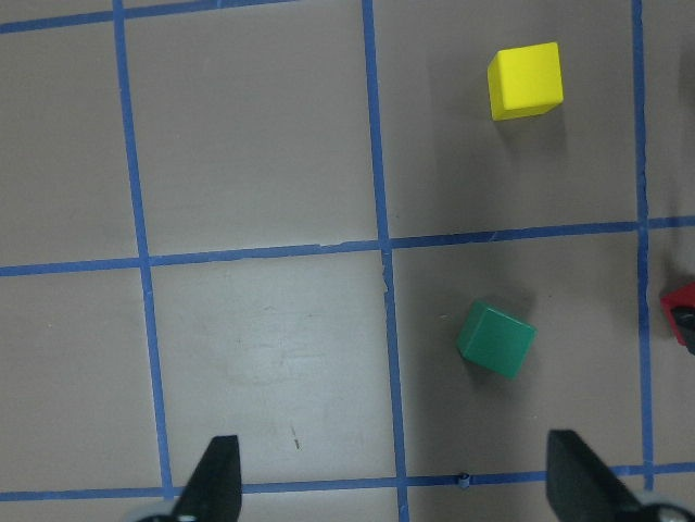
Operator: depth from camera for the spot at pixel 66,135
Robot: Close to 49.4 cm.
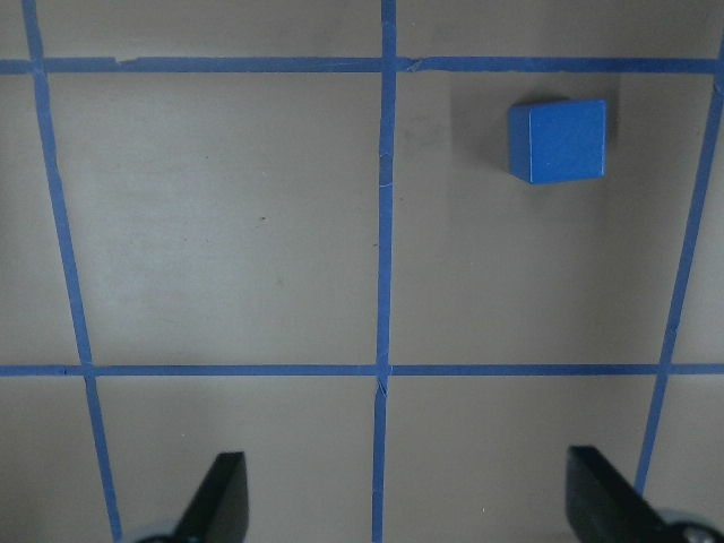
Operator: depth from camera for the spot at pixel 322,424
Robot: Close to 45.5 cm.
